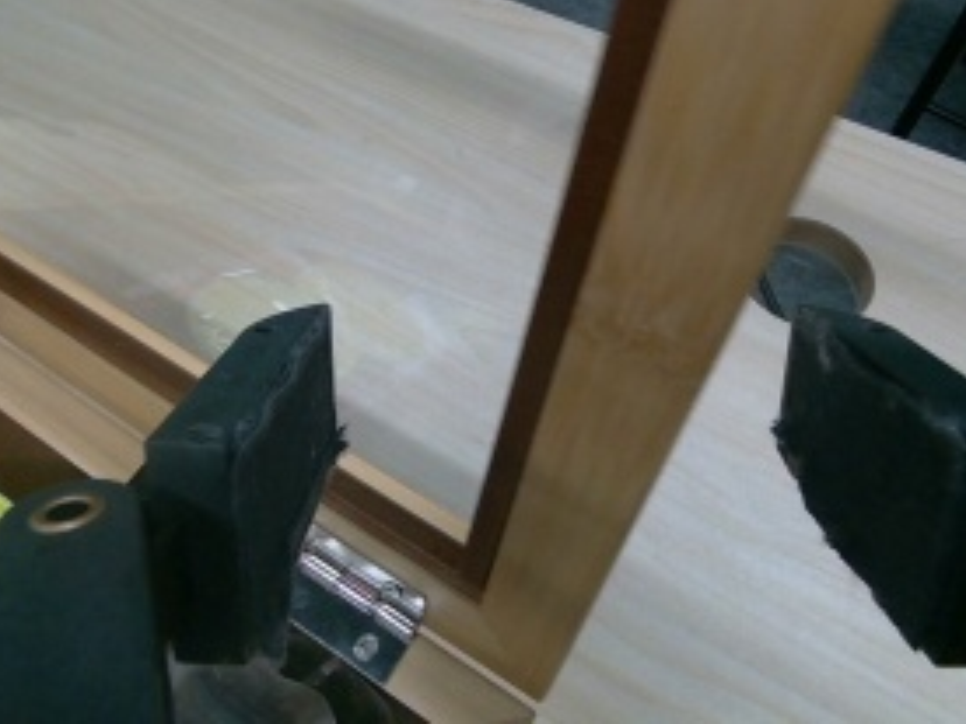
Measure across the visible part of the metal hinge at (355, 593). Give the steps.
Actual size ≈ 1.8 cm
Edge pixels: (323, 642), (374, 566)
Apparent size = √((374 − 323)² + (642 − 566)²) = 92 px
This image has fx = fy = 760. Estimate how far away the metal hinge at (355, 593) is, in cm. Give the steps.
Depth = focal length × actual size / apparent size = 760 × 1.8 / 92 = 14.9 cm
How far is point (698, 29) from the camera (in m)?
0.072
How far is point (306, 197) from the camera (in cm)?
30.7
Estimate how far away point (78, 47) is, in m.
0.360
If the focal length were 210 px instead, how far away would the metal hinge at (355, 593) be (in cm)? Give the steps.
Depth = focal length × actual size / apparent size = 210 × 1.8 / 92 = 4.1 cm
